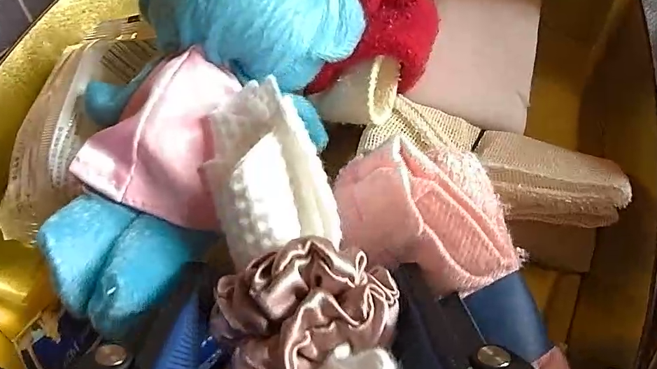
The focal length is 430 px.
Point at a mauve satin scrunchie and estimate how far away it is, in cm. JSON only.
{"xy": [308, 297], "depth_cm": 8.7}
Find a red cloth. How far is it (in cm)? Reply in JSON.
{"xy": [401, 19], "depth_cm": 14.9}
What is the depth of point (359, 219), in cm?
11.4
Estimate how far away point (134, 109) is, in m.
0.129
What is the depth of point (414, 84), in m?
0.162
